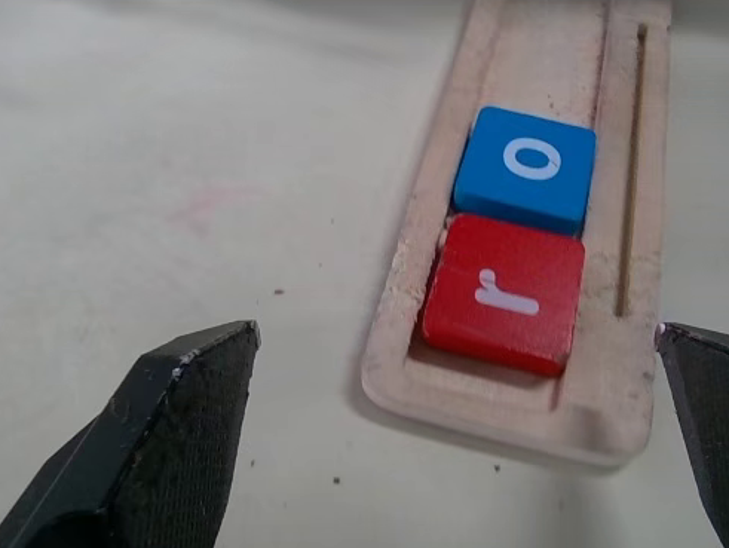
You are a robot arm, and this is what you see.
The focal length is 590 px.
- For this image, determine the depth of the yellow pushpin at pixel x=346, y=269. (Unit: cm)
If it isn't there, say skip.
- skip
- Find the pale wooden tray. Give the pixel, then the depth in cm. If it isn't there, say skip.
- x=630, y=389, 11.8cm
